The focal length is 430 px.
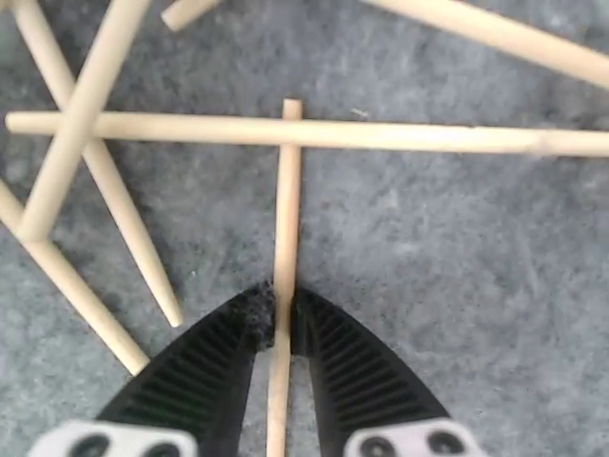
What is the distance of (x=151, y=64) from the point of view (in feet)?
0.350

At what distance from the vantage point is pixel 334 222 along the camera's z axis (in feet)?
0.393

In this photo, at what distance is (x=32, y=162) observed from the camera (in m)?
0.114

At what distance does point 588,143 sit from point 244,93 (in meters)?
0.088

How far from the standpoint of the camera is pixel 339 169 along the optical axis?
0.378 ft

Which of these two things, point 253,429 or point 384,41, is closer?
point 384,41

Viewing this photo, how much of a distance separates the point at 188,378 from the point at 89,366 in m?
0.058

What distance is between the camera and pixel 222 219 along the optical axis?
0.119 metres

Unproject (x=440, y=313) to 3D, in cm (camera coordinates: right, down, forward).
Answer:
(4.1, 2.6, 12.9)

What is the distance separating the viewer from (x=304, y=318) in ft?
0.370

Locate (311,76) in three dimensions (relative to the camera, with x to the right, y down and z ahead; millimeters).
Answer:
(3, -37, 108)

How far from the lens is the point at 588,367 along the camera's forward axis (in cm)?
13.4

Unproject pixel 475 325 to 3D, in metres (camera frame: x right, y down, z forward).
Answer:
(0.052, 0.029, 0.130)

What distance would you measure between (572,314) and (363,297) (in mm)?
62

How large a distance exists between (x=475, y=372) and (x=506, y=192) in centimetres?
5.7

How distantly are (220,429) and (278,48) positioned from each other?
86 mm

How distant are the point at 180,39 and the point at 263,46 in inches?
0.79

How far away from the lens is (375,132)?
0.356 ft

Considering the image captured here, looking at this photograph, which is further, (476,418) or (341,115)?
(476,418)

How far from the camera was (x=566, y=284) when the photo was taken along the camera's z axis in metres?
0.125

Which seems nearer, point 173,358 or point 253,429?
point 173,358
